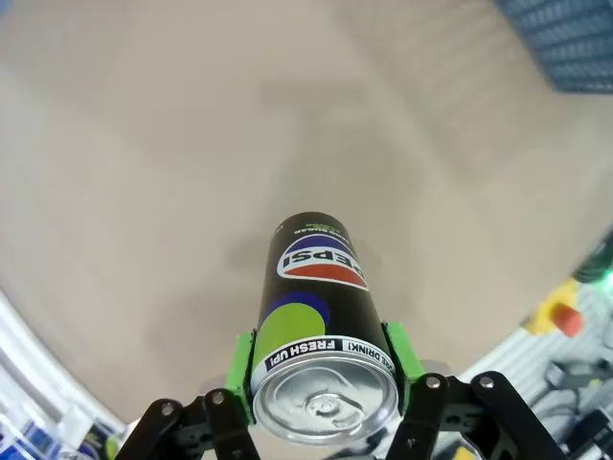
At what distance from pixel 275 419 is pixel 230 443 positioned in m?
0.03

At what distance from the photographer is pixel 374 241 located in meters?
0.28

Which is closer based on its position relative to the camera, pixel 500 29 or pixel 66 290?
pixel 500 29

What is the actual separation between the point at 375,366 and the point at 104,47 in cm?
30.8

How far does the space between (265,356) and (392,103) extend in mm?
220

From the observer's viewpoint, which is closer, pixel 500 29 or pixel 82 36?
pixel 82 36

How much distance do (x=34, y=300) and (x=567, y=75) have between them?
55.4 centimetres

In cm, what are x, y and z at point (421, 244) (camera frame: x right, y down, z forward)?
(9.2, -0.3, 28.3)

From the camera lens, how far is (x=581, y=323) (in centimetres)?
36.5

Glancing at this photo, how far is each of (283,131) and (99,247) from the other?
18.8 centimetres

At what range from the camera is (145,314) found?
0.933ft

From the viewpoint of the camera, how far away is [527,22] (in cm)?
21.4

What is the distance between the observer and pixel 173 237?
10.55 inches

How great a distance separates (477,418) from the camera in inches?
3.60

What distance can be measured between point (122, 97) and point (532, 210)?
0.38m

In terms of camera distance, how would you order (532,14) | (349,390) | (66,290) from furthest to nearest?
(66,290) → (532,14) → (349,390)

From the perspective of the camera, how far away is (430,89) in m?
0.25

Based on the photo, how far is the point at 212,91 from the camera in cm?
24.1

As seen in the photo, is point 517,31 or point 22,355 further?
point 22,355

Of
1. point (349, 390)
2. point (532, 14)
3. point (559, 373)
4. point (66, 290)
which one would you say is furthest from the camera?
point (559, 373)

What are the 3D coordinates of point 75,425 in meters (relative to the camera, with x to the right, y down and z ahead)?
(-0.265, 0.197, 0.284)

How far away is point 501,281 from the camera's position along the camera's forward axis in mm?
297

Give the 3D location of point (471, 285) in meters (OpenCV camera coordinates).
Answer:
(0.146, 0.034, 0.296)
